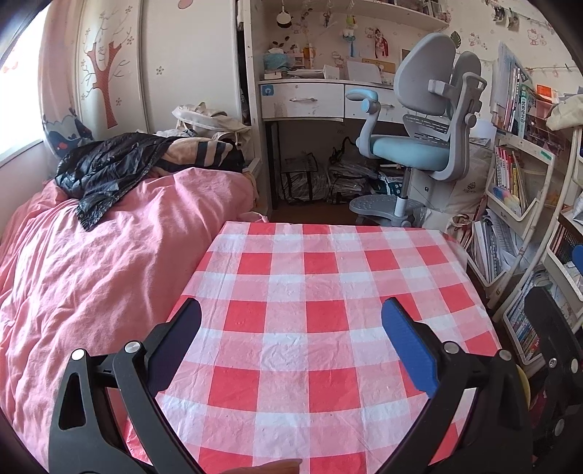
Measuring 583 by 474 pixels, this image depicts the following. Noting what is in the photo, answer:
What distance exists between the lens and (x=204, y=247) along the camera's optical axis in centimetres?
43.0

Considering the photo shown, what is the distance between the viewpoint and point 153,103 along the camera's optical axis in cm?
90.7

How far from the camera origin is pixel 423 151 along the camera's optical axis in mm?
594

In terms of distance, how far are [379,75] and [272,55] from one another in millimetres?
751

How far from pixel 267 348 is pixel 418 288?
25.3 cm

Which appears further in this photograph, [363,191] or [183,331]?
[363,191]

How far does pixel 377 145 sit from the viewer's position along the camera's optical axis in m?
0.710

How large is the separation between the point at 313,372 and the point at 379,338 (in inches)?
3.88

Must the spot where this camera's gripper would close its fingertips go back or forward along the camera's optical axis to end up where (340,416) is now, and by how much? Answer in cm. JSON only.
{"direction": "forward", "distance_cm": 4.7}

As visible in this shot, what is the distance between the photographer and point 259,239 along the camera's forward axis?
0.444 metres

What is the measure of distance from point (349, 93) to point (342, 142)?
0.872 m

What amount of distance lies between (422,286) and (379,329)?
0.119 metres

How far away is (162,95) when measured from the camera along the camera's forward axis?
0.888 metres

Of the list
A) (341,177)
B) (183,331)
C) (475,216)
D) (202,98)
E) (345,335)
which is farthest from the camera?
(341,177)

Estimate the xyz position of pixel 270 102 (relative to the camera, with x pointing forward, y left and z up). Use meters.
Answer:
(0.963, 0.096, 0.661)

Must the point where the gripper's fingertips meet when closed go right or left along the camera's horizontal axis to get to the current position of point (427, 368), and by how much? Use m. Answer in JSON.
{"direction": "right", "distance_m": 0.051}

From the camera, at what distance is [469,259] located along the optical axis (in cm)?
76.5

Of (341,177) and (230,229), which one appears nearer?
(230,229)

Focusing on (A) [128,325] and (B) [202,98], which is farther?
(B) [202,98]

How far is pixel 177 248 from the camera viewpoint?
38.1 cm

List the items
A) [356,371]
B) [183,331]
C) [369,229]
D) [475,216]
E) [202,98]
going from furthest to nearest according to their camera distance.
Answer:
[202,98]
[475,216]
[369,229]
[356,371]
[183,331]

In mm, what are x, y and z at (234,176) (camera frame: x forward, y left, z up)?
(639, 164, 181)

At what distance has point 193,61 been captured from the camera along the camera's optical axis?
0.792 metres

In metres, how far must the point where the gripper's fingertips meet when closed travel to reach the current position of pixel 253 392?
0.164

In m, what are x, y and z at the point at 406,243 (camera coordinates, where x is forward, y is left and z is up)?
(0.411, -0.234, -0.013)

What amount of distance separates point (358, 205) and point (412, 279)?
0.757 metres

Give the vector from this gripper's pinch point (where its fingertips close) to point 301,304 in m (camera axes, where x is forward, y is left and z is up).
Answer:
(0.184, -0.017, -0.062)
